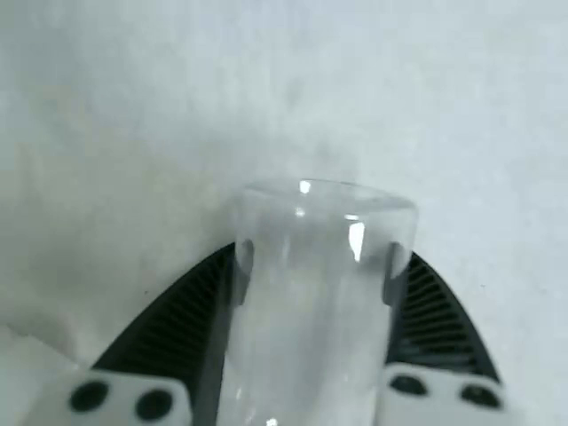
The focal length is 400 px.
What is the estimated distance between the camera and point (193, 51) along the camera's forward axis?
145 millimetres

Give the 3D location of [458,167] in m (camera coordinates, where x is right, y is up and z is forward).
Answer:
(0.065, 0.018, 0.158)

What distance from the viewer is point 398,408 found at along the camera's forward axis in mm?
71

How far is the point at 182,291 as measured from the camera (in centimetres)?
10.9

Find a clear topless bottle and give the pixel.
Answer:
(314,293)

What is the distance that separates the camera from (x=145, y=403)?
0.240ft

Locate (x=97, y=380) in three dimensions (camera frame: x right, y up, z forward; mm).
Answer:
(-37, -32, 76)

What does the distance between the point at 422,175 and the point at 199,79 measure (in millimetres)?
92

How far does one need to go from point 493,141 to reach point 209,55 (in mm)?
113

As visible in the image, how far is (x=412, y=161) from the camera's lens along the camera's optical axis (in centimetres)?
15.6

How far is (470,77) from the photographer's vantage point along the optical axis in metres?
0.15

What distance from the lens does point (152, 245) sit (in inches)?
6.03

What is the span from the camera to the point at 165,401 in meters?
0.07

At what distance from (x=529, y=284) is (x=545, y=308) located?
13 millimetres

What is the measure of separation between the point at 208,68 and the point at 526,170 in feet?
0.42
